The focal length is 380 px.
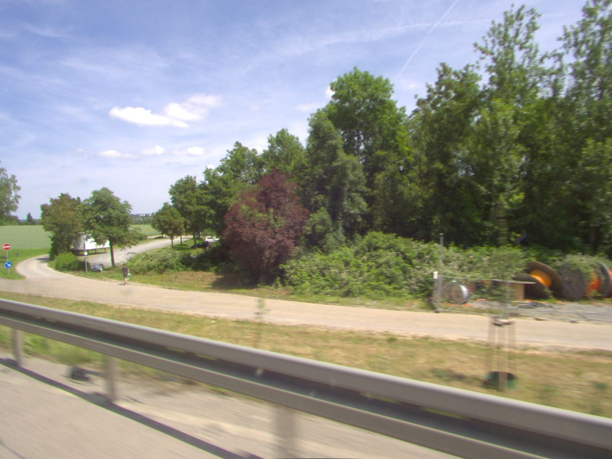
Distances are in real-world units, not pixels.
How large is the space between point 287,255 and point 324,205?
5.07m

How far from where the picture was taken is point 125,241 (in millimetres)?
41143

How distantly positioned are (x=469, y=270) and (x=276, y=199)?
15380 millimetres

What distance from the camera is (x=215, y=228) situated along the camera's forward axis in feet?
128

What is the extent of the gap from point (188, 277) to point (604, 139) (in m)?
34.1

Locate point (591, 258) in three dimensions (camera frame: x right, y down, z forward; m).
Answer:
(18.50, 1.79, 23.90)

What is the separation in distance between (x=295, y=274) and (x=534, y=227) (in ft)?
62.2

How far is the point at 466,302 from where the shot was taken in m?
22.4

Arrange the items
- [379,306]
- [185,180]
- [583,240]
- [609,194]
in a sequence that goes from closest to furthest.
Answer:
[379,306] < [609,194] < [583,240] < [185,180]

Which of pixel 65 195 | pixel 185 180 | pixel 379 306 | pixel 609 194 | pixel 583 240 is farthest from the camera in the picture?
pixel 65 195

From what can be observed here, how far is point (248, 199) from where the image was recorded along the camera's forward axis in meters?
32.0

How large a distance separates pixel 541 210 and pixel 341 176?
1551cm

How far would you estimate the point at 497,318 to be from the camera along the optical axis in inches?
745

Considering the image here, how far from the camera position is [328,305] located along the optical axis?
23112mm

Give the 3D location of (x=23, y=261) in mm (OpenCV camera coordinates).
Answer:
(-41640, 4485, 56363)

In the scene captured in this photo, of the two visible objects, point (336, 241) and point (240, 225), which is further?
point (336, 241)

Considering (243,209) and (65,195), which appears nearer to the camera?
(243,209)

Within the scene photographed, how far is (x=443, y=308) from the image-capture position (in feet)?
69.4

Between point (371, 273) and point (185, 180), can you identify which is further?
point (185, 180)

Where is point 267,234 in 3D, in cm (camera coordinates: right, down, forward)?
(-288, 36, 2804)

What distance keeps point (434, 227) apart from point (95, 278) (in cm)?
3156

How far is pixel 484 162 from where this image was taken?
88.8ft

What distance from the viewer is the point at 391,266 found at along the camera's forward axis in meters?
27.4
